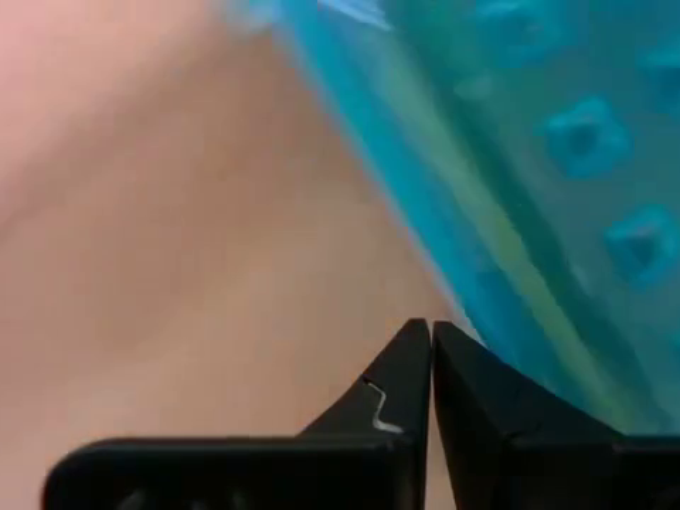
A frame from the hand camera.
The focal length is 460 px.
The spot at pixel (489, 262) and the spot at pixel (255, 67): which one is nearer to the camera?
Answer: The spot at pixel (489, 262).
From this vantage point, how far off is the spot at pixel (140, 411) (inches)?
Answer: 5.4 inches.
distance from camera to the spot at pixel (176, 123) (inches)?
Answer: 5.7 inches.
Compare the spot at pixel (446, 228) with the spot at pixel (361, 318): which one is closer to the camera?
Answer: The spot at pixel (446, 228).
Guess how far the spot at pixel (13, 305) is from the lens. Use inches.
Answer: 5.4 inches.
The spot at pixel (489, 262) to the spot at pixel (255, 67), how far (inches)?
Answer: 3.7 inches.
